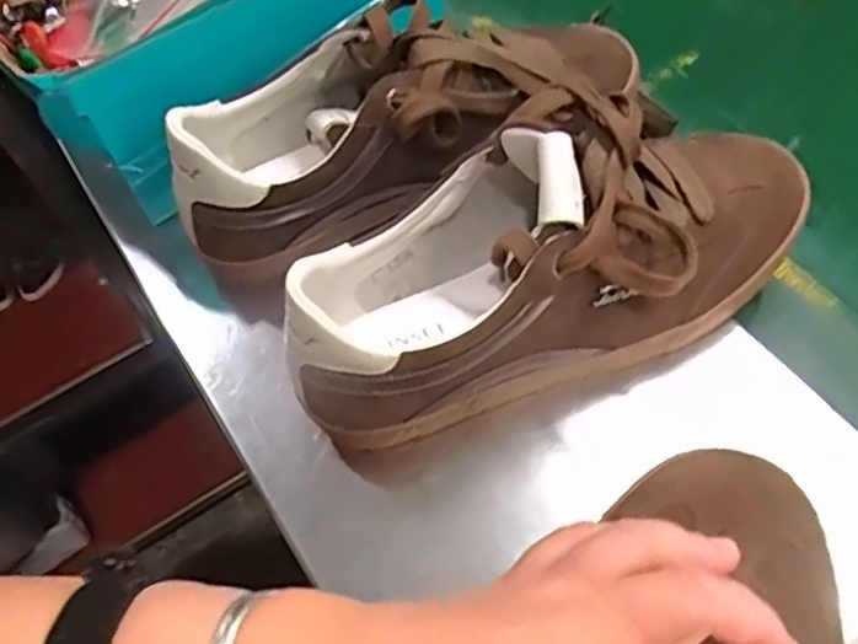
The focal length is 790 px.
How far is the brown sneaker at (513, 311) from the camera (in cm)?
36.7
